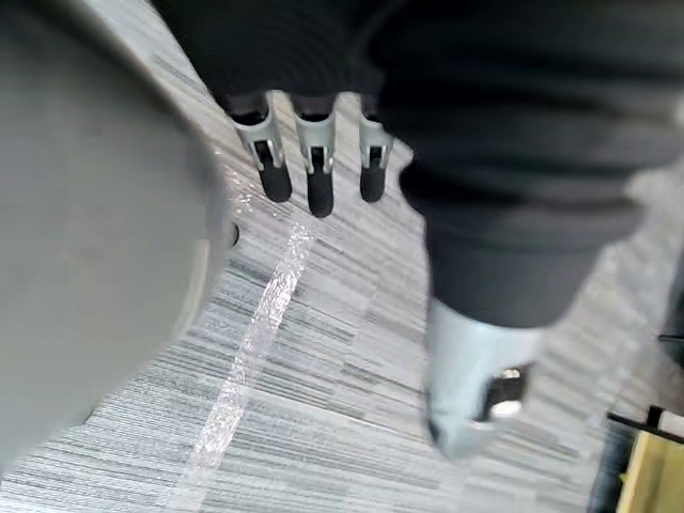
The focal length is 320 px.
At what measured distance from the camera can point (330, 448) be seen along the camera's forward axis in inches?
25.06

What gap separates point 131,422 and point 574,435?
3.924 feet

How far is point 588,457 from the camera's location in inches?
41.91

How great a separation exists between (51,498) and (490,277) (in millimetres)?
656

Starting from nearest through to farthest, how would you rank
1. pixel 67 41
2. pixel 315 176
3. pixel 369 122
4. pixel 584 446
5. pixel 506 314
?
1. pixel 506 314
2. pixel 67 41
3. pixel 369 122
4. pixel 315 176
5. pixel 584 446

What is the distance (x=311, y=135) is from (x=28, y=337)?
138 millimetres

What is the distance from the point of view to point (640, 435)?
100.6 cm

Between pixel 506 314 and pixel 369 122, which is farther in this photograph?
pixel 369 122

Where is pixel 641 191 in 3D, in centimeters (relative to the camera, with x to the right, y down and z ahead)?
(109.1, -27.6, 123.4)

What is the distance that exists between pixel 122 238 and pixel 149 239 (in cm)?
1.1

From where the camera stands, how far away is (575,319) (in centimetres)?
102.7

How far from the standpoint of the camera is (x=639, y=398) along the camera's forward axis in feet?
4.019

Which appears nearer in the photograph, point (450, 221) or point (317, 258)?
point (450, 221)

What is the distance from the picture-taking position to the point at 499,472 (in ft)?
2.845

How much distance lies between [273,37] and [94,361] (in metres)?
0.127

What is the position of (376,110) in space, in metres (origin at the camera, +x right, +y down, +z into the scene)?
(0.006, -0.036, 0.076)

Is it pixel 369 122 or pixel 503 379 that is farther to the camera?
pixel 369 122

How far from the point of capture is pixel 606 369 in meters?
1.114

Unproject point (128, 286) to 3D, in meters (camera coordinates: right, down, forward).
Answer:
(-0.083, 0.008, 0.121)

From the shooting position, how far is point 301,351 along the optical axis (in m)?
0.607

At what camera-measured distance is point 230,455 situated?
1.798 ft

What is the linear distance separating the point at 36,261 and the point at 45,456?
54.1 cm

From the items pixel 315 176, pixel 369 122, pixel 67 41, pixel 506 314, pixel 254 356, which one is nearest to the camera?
pixel 506 314
